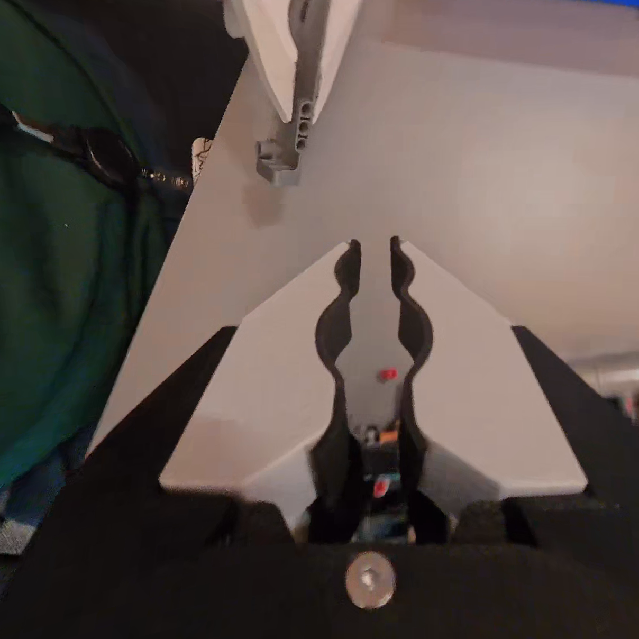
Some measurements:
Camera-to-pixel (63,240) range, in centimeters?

24.6 cm

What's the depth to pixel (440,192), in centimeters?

23.5 cm

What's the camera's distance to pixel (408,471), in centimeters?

7.9 cm

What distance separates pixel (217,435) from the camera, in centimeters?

7.5 cm

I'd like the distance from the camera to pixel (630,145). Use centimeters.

22.1 cm

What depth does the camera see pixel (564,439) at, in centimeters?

6.7 cm

